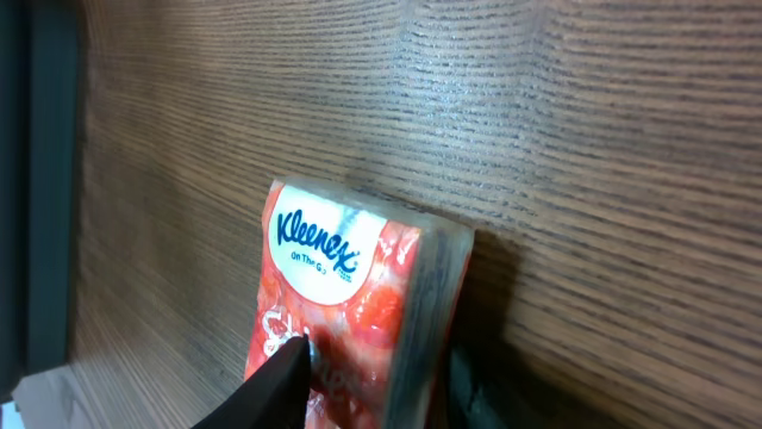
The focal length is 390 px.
From fingertips to the bag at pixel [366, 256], what's the distance (cm)? Number only. 2.9
